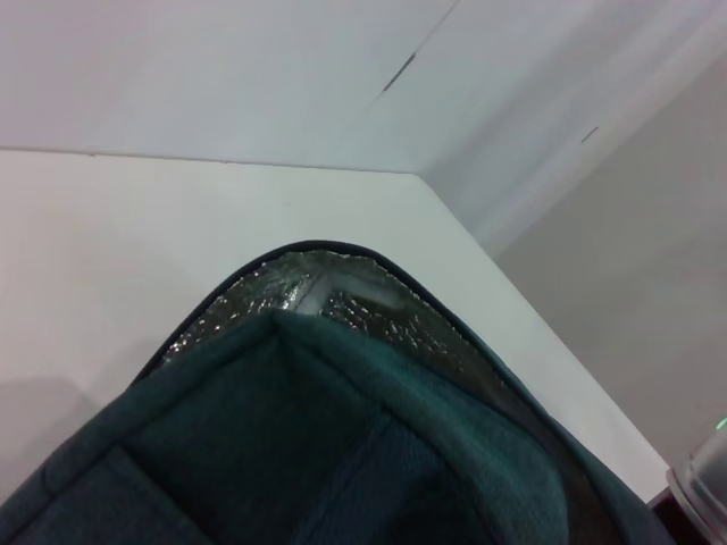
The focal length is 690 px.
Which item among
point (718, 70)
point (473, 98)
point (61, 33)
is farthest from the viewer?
point (718, 70)

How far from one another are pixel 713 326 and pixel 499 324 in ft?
2.833

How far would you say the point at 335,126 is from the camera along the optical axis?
0.627 metres

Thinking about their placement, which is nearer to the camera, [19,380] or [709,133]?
[19,380]

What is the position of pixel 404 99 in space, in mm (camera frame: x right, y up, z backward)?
(47, 170, -667)

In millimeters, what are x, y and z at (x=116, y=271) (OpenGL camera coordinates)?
(-138, 2, -403)

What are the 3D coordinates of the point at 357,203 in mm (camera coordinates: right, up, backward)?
(2, 74, -705)

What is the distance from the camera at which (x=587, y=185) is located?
1.501 meters

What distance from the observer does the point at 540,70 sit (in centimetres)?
82.3

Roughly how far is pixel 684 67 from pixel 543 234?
443 millimetres

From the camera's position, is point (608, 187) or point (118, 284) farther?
point (608, 187)

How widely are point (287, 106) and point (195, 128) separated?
83 millimetres

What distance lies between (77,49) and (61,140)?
0.071m

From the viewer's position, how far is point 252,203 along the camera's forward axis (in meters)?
0.561

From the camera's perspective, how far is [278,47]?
0.483m

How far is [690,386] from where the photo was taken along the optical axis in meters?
1.399

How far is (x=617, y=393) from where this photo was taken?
4.844 feet

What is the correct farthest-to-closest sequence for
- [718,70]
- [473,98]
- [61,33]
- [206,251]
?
[718,70], [473,98], [206,251], [61,33]

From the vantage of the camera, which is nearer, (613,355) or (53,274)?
(53,274)

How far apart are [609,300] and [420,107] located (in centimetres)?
94.2

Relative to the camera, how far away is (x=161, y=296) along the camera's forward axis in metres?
0.414

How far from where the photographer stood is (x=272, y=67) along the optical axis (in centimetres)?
49.7

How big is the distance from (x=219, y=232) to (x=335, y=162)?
22.6cm
